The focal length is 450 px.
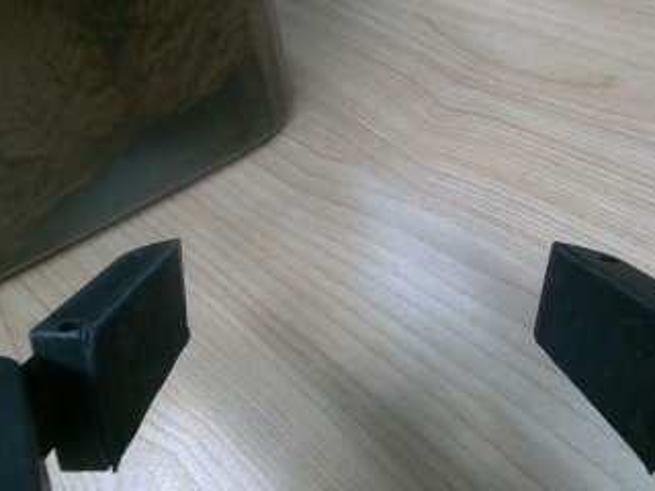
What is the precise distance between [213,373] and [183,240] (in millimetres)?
58

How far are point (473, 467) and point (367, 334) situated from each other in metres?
0.048

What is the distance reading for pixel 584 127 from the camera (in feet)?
0.574

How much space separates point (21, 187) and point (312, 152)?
110 millimetres

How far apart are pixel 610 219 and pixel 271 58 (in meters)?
0.135

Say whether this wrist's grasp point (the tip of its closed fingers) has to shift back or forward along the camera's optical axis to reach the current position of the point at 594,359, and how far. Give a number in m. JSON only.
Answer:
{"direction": "back", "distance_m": 0.030}

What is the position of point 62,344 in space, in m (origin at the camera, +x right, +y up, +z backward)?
(-0.038, -0.014, -0.062)

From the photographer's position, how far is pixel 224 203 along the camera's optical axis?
0.186m

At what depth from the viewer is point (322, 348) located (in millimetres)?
147

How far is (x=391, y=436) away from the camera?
0.131m

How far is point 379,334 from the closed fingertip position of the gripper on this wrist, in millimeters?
42

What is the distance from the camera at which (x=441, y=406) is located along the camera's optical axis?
0.436ft

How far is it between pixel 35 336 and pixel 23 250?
5.41 inches

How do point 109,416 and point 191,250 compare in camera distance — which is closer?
point 109,416

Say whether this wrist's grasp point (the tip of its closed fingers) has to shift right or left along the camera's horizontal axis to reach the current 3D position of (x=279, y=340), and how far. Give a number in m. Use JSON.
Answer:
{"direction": "left", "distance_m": 0.022}

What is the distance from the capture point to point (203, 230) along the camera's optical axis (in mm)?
180

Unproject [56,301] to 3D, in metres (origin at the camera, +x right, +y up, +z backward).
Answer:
(-0.109, -0.023, -0.174)

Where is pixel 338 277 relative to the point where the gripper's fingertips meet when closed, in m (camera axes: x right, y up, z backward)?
(-0.002, -0.005, -0.047)

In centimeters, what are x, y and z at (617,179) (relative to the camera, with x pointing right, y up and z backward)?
(10.4, 2.4, -16.1)

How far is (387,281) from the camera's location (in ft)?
0.511

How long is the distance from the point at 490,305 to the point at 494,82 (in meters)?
0.105

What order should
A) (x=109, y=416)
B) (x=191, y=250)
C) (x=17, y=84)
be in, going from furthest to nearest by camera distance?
(x=191, y=250)
(x=17, y=84)
(x=109, y=416)

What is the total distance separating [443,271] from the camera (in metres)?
0.154

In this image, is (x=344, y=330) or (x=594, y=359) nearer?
(x=594, y=359)

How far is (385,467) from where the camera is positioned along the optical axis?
0.127m

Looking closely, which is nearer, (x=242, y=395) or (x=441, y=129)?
(x=242, y=395)

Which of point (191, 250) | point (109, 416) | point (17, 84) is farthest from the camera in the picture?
point (191, 250)
